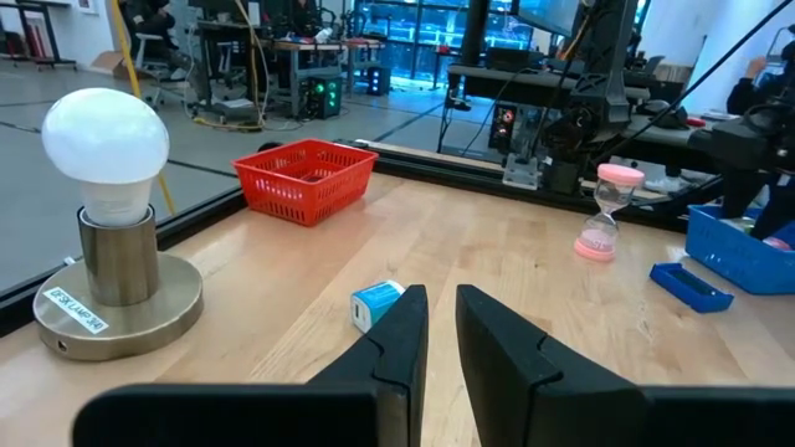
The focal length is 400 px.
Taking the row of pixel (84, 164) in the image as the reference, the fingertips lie below it.
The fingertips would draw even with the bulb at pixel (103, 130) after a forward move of 0.115 m.
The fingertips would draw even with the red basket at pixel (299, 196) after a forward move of 0.310 m.
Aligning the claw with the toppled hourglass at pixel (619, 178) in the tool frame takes 0.209 m to the right and 0.035 m down.
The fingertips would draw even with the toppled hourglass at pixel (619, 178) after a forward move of 0.300 m.
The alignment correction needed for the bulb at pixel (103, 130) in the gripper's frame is 0.165 m to the left and 0.032 m up.
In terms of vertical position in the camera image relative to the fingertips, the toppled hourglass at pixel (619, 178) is further up.
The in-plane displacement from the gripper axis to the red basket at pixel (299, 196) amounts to 0.117 m to the left and 0.058 m down.
